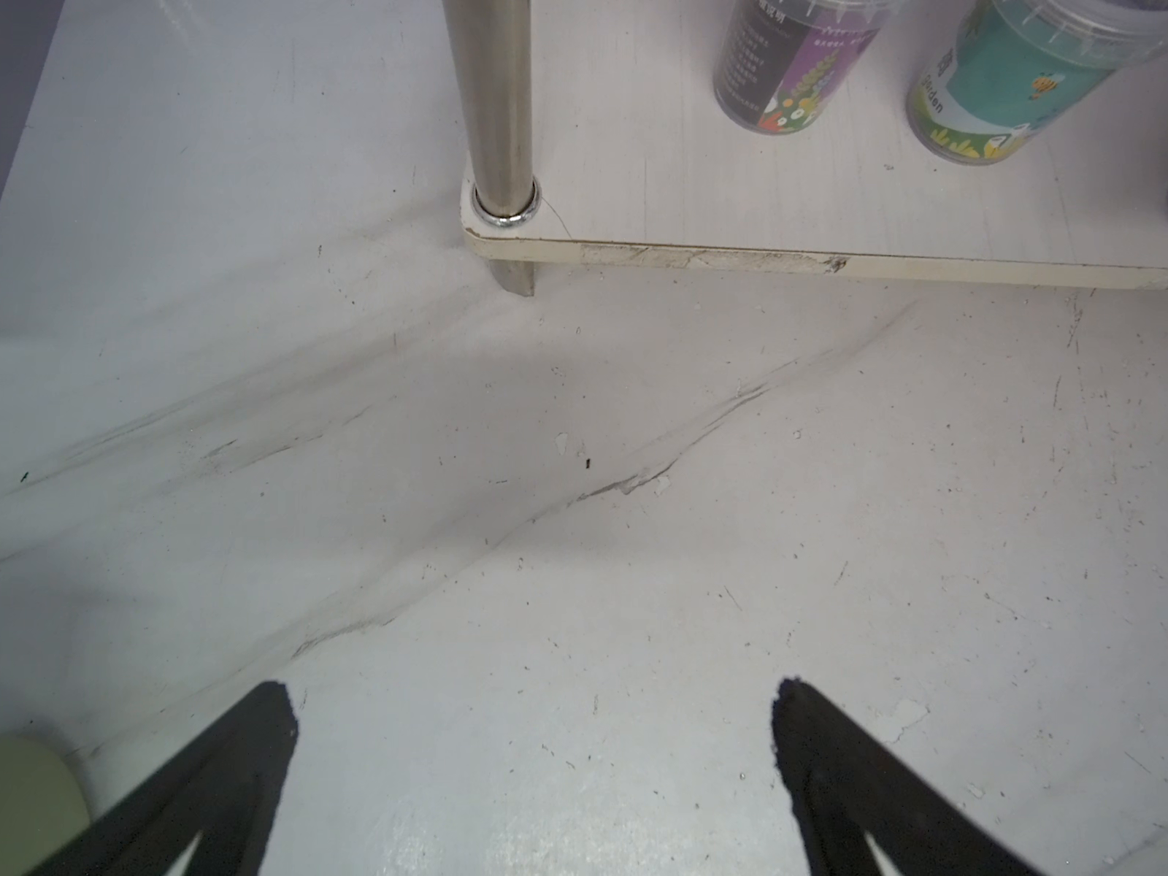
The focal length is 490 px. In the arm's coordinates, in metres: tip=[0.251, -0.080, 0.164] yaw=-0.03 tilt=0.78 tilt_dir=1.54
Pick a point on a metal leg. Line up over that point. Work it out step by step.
Metal leg: pixel (504, 159)
Spot straight below the gripper: (539, 645)
Error right in the picture ≈ -0.013 m
Error up in the picture ≈ 0.168 m
Picture right, in the arm's axes = (cos(yaw), sin(yaw)) = (cos(-0.03), sin(-0.03)) = (1.000, -0.030)
Picture up, in the arm's axes = (-sin(yaw), cos(yaw)) = (0.030, 1.000)
Move = error right × picture right + error up × picture up = -0.013 × (1.000, -0.030) + 0.168 × (0.030, 1.000) = (-0.008, 0.168) m
New position = tip + move = (0.251, -0.080) + (-0.008, 0.168) = (0.243, 0.088) m
Length of the move = √((-0.008)² + 0.168²) = 0.168 m
Lined up to begin with (within 0.02 m)? 0.168 ≥ 0.02, so no
